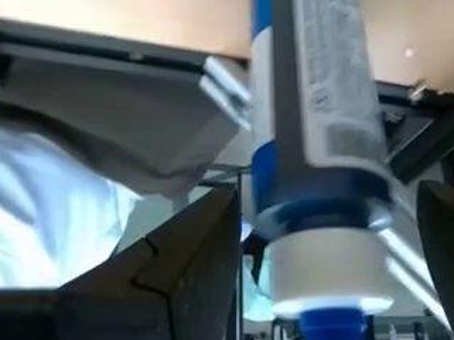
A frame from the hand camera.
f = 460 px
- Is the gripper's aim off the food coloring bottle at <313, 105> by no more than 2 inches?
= Yes
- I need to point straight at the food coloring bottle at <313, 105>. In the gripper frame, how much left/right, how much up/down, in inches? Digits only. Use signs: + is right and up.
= (-0.2, 0.8)
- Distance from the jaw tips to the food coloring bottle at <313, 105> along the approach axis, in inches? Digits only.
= 0.3
